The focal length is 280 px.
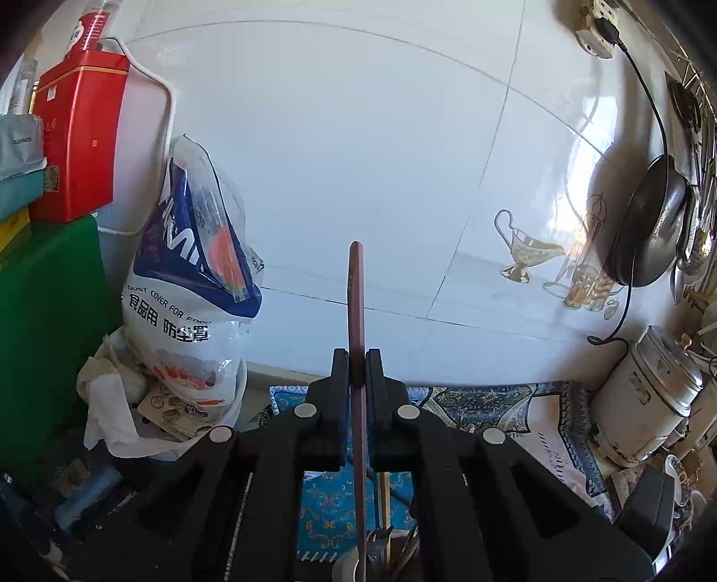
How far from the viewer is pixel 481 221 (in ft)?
0.904

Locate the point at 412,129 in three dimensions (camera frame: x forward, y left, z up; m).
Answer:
(0.227, -0.050, 0.151)

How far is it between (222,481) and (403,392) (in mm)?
65

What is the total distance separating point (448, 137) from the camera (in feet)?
0.757

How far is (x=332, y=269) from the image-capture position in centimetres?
29.7

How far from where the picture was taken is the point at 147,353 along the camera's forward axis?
0.669 feet

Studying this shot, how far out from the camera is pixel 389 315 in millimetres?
331

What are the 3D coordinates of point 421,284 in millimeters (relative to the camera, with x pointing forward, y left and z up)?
(311, -71, 4)

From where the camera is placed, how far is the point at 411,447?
0.222 feet

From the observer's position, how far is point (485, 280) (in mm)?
313

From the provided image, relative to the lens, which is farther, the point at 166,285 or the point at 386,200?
the point at 386,200

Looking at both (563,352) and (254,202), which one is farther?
(563,352)

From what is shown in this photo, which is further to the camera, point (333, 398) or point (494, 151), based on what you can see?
point (494, 151)

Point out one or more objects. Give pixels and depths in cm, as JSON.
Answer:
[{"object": "wall tiles", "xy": [578, 224], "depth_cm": 27.6}, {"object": "brown chopstick", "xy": [356, 296], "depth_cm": 13.4}]

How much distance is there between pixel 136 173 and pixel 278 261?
0.210 m

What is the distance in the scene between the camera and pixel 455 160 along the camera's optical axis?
0.795 ft

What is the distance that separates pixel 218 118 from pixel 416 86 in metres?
0.194

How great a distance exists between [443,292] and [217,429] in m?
0.291
